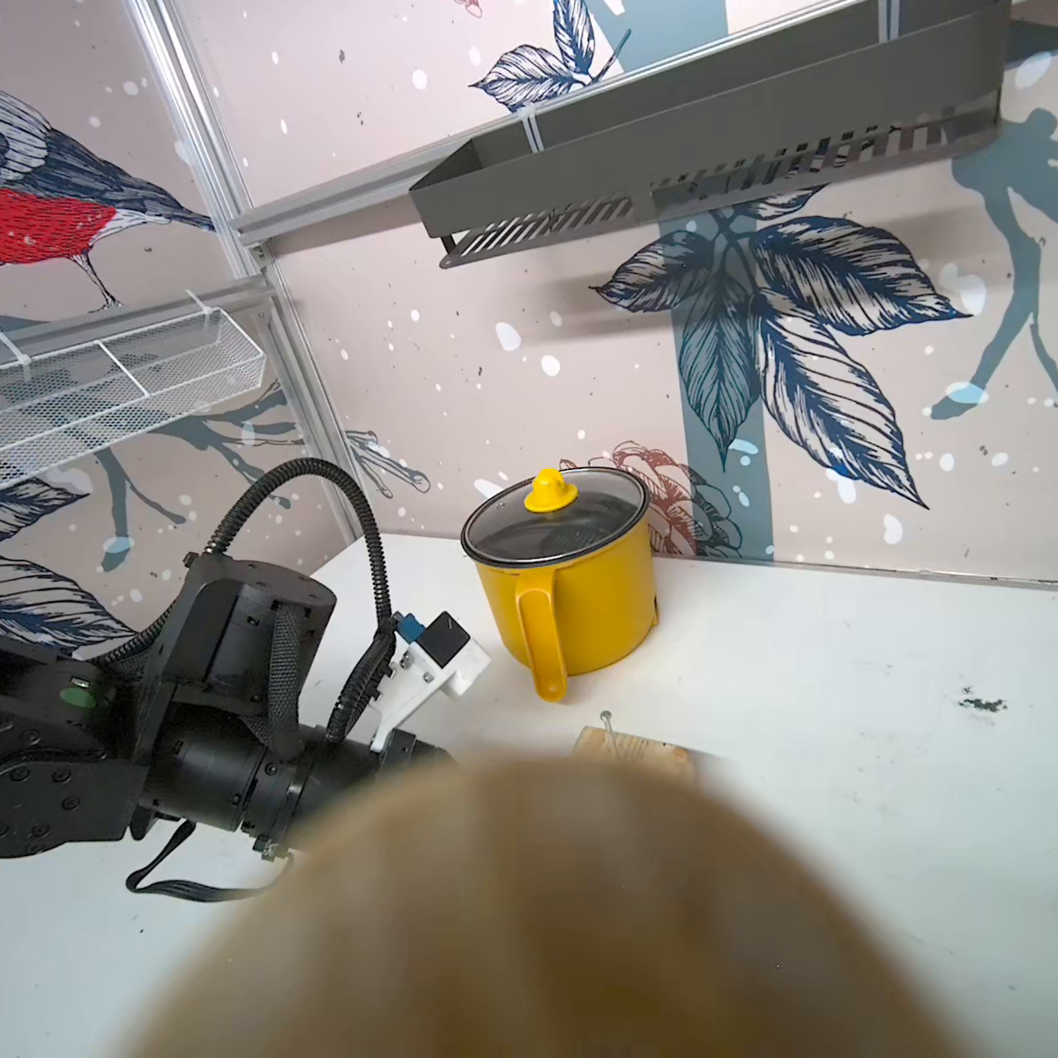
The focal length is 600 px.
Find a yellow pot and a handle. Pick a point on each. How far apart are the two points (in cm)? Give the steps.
Yellow pot: pixel (559, 538), depth ≈ 49.0 cm
Handle: pixel (535, 585), depth ≈ 45.6 cm
Gap in the image plane ≈ 3.8 cm
Depth gap = 49.0 − 45.6 = 3.4 cm
Straight-line distance = √(gap in the image plane² + depth gap²) = √(3.8² + 3.4²) = 5.1 cm
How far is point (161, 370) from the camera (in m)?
0.673
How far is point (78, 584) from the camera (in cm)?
66.4
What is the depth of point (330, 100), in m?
0.658
